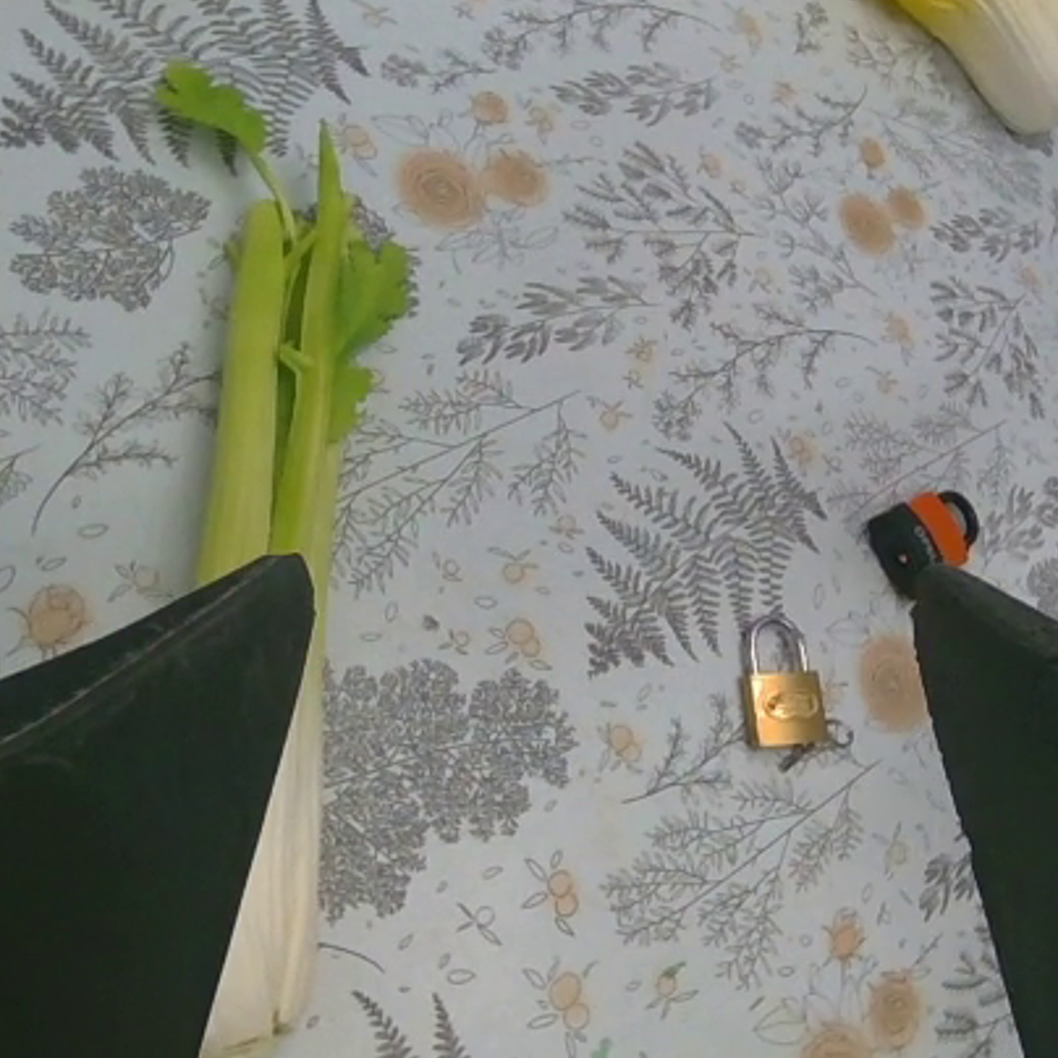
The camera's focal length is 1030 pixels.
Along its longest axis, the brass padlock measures 6.0 cm.
